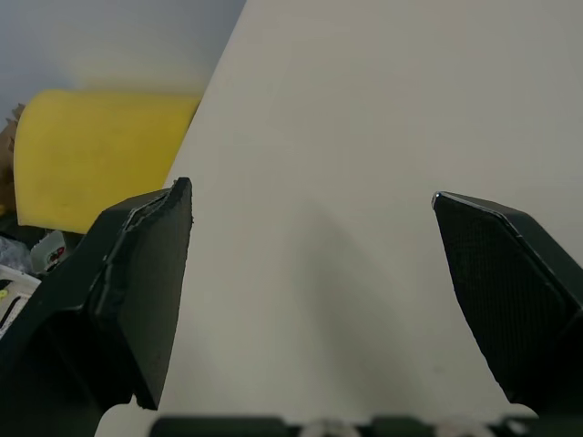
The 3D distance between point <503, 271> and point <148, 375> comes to 70 mm.
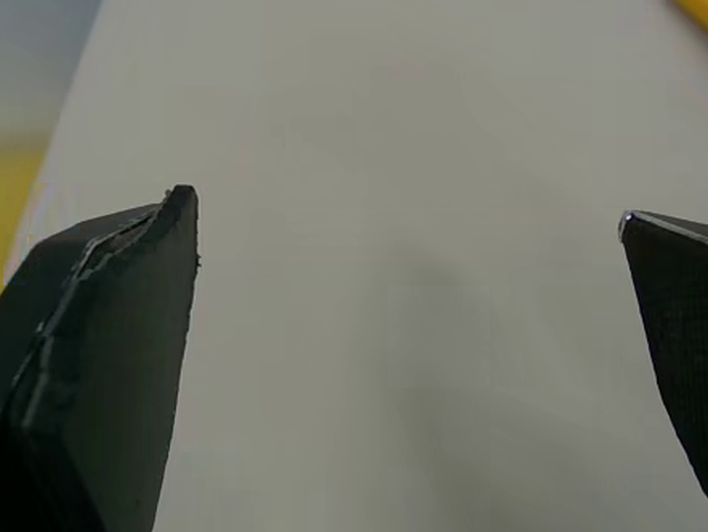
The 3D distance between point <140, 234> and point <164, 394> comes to 20 mm.
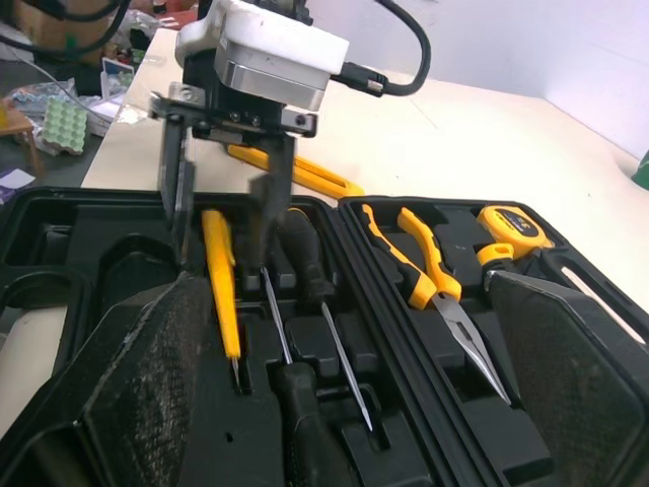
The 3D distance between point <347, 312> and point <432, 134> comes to 385 mm.
